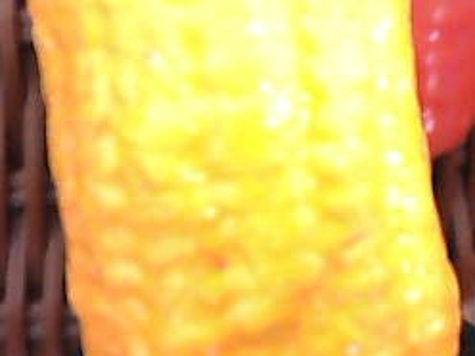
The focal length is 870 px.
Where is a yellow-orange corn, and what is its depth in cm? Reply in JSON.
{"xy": [265, 293], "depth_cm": 8.6}
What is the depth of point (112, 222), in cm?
8.9
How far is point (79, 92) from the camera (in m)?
0.09
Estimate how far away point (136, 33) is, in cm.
8.7
